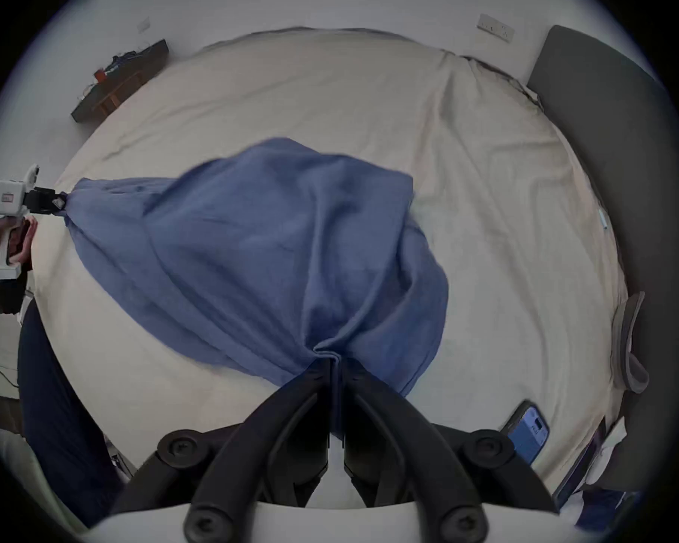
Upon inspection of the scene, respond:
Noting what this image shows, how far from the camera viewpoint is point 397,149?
0.684 ft

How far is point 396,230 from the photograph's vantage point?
0.506ft

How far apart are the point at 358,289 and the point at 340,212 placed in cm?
6.0

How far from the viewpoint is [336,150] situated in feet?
0.669

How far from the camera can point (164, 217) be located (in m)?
0.163

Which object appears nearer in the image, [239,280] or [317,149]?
[239,280]

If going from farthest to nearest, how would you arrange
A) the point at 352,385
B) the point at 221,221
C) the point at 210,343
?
1. the point at 221,221
2. the point at 210,343
3. the point at 352,385

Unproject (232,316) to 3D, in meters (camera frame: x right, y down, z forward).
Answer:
(-0.077, 0.032, 0.138)

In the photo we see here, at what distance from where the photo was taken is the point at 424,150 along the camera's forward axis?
210 mm

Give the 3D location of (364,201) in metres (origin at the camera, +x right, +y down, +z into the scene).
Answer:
(0.020, -0.056, 0.164)

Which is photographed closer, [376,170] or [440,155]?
[376,170]

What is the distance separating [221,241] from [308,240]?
7.3 cm

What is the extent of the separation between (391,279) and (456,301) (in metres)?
0.062

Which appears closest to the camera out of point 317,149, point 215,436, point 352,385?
point 215,436

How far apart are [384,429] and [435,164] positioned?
9.53 inches

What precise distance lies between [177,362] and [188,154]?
0.831 feet

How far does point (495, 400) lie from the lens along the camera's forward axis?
129mm

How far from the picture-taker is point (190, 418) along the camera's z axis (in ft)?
0.418

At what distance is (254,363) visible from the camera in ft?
0.433

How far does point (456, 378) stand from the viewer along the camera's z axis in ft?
0.449

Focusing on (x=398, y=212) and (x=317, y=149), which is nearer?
(x=398, y=212)

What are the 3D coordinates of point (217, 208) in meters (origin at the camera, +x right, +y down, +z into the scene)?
(-0.107, -0.056, 0.162)

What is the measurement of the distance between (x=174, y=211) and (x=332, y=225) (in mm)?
161
